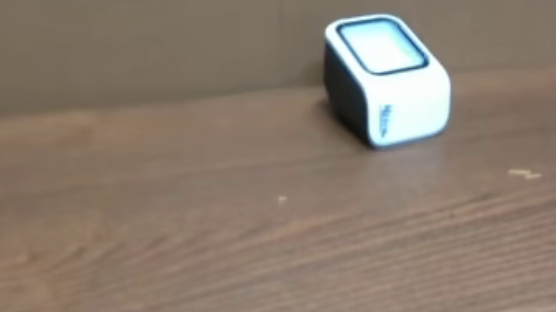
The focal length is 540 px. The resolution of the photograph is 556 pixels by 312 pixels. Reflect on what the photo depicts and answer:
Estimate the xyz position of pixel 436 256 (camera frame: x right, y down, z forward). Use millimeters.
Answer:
(111, 72, 383)

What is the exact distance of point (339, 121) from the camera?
0.569m

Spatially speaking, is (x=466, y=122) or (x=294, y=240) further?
(x=466, y=122)

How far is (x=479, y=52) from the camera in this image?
684 millimetres

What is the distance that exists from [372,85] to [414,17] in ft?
0.626

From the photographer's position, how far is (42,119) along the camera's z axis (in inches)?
22.95

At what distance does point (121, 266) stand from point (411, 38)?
0.360m

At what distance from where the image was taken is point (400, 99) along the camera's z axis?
504 millimetres

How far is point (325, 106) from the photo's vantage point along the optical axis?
60.2cm

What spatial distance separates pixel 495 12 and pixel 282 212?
0.405m

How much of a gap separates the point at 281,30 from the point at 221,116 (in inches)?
4.91

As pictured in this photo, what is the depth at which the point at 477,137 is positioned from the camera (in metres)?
0.537

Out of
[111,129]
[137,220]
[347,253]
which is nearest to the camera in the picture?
[347,253]

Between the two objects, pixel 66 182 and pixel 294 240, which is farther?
pixel 66 182

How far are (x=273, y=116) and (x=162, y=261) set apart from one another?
0.817 feet

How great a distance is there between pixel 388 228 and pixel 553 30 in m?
0.431

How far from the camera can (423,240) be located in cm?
39.9

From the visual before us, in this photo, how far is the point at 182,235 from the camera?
1.329 ft

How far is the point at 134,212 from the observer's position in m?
0.431

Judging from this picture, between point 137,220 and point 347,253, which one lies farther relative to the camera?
point 137,220

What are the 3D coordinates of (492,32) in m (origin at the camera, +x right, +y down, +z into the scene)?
(0.258, -0.148, 0.675)

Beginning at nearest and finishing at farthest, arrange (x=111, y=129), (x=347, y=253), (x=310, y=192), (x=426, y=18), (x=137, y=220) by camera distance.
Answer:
(x=347, y=253)
(x=137, y=220)
(x=310, y=192)
(x=111, y=129)
(x=426, y=18)

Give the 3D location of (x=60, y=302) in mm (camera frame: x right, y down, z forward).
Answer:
(-145, 98, 341)
